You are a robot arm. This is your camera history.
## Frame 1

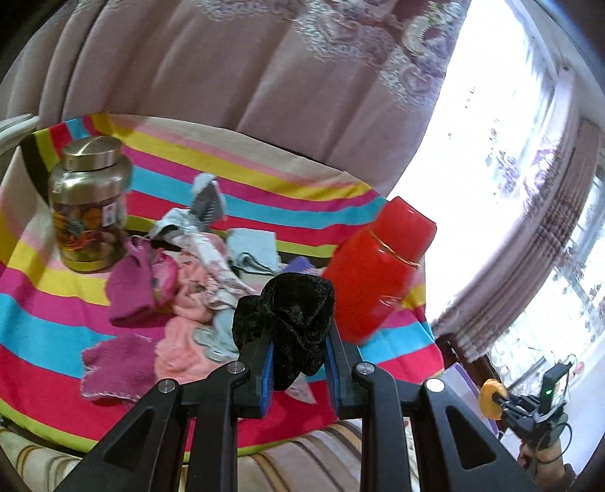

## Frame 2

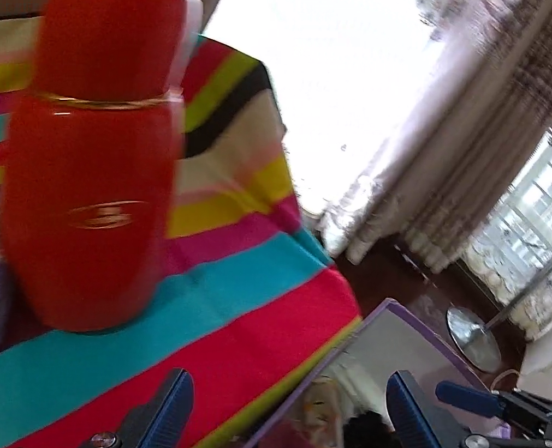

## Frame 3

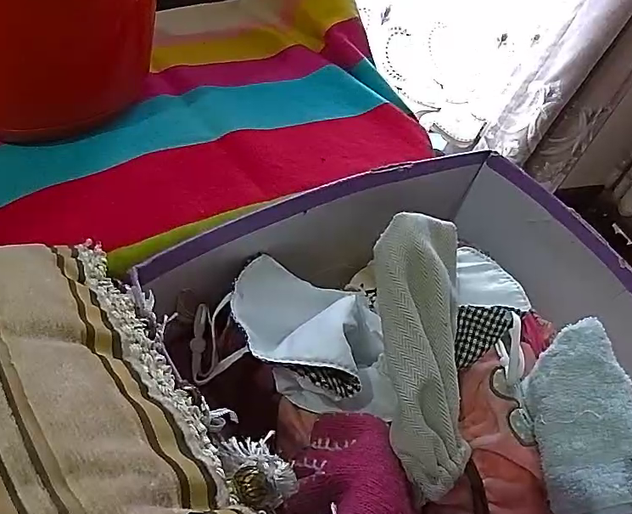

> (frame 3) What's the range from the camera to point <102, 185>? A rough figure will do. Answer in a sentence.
I'd say 0.29 meters.
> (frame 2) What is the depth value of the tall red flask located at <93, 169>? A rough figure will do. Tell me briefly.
Roughly 0.15 meters from the viewpoint.
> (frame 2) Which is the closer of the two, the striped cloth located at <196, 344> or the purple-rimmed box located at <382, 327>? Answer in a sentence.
The striped cloth is closer to the camera.
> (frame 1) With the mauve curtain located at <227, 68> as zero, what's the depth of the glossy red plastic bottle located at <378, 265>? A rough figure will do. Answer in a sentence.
I'd say -0.11 meters.
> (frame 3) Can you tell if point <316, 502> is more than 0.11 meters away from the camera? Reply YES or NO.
YES
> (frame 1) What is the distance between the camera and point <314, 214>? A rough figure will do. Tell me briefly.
Depth: 0.65 meters.
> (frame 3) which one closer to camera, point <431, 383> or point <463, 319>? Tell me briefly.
Closer: point <431, 383>
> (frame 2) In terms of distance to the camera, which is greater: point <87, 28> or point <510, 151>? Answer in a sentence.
I think point <510, 151>.
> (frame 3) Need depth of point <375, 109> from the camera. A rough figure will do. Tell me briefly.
Estimated at 0.40 meters.
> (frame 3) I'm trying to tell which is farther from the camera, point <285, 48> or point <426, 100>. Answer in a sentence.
I think point <426, 100>.
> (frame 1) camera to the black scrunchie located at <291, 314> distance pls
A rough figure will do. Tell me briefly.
0.10 meters, roughly.
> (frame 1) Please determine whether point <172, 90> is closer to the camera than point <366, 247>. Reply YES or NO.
NO
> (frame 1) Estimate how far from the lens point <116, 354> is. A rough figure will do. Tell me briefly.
Somewhere near 0.17 meters.
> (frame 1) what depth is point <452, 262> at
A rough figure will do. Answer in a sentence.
I'd say 1.13 meters.
